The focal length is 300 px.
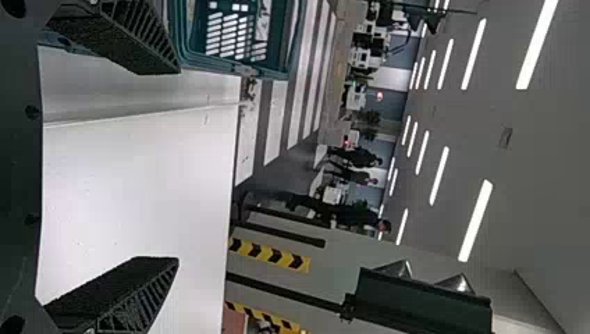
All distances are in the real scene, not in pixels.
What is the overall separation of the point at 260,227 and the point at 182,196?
2099mm

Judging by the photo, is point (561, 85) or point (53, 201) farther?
point (561, 85)

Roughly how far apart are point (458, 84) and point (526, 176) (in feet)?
12.549

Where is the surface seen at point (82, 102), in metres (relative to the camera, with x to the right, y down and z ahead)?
(-0.227, -0.068, 0.320)

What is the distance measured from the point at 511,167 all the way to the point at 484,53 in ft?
8.735

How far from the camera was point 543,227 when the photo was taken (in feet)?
8.664

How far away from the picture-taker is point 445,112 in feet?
22.287

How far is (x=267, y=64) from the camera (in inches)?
18.25

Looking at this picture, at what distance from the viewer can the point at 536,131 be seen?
3.069 m

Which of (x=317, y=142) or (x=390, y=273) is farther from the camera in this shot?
(x=317, y=142)

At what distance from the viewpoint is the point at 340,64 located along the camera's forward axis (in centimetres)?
708.3

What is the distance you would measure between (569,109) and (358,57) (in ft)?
21.412

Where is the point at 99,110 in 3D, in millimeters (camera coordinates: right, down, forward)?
(-218, -62, 334)

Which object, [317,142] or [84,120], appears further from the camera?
[317,142]

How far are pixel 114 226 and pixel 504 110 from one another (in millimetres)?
4642

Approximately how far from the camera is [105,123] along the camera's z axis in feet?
1.153

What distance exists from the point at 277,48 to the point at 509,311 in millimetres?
2841

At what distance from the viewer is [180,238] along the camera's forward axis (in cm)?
56.2

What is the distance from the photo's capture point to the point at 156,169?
0.457 meters

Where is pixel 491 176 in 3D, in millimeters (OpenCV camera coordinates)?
(2522, 133, 3839)

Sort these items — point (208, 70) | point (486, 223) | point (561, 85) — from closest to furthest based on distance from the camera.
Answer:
point (208, 70)
point (561, 85)
point (486, 223)

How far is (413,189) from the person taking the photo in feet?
27.497

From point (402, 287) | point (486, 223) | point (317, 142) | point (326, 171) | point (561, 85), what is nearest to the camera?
point (402, 287)
